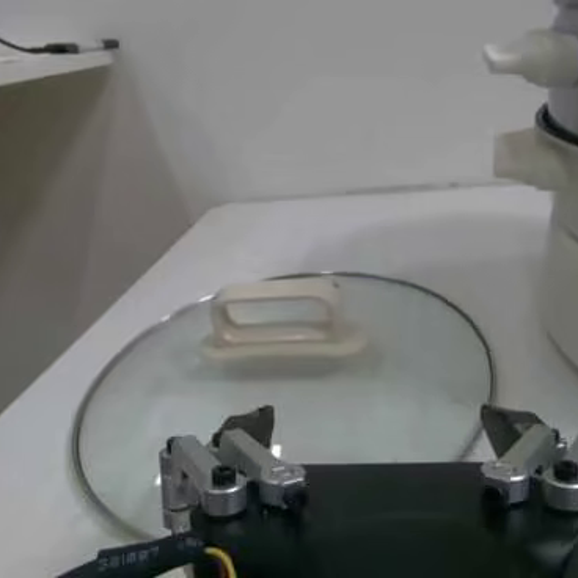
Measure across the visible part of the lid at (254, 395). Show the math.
Physical size ≈ 28.5 cm
Edge pixels: (72, 442), (483, 337)
Size in pixels = √((483 - 72)² + (442 - 337)²) = 424 px
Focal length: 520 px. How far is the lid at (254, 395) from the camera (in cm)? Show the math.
Distance = focal length · physical size / size in pixels = 520 · 28.5 / 424 = 35.0 cm
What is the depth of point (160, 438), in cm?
32.2
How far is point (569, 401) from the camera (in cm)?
31.2
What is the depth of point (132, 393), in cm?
36.5
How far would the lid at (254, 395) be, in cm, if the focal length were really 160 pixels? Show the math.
Distance = focal length · physical size / size in pixels = 160 · 28.5 / 424 = 10.8 cm
